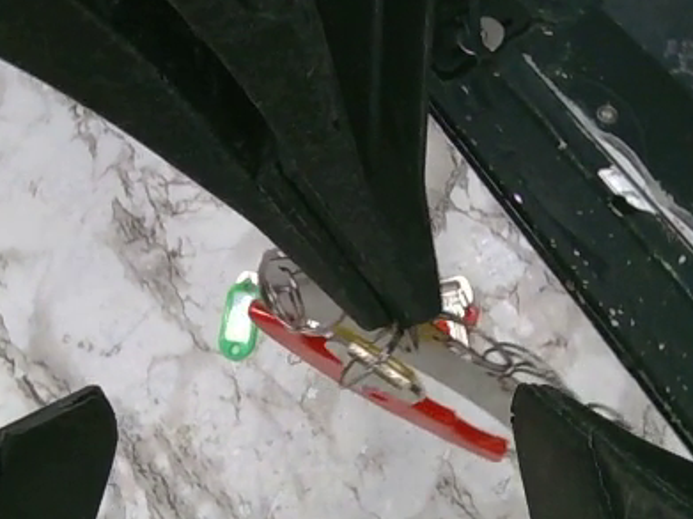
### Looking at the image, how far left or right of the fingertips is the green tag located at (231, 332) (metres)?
0.060 metres left.

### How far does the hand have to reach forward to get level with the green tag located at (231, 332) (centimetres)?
17.9 centimetres.

